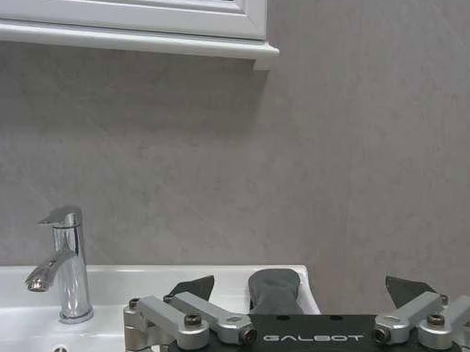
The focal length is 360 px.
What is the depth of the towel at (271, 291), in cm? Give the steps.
Physical size ≈ 8.8 cm
Opposite edges: (248, 291), (299, 291)
Size in the image = 299 − 248 = 51 px
Distance = focal length × physical size / size in the image = 360 × 8.8 / 51 = 62.1 cm
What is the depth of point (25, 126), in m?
0.587
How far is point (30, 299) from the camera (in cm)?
60.9
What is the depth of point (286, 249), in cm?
69.5
